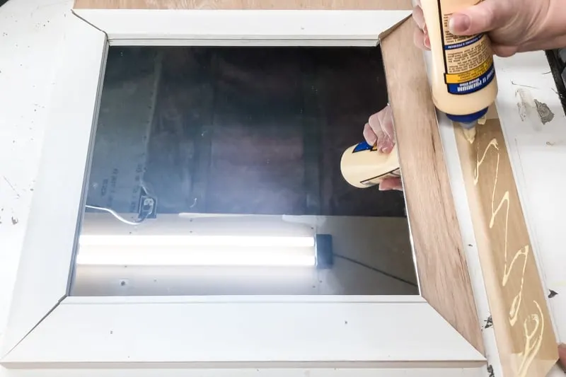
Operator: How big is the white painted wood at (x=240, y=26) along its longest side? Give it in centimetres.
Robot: About 41.3 cm, I think.
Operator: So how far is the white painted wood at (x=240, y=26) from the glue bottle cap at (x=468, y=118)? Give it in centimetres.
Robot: I'd say 30.3 cm.
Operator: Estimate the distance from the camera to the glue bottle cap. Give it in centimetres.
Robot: I'd say 70.4 cm.
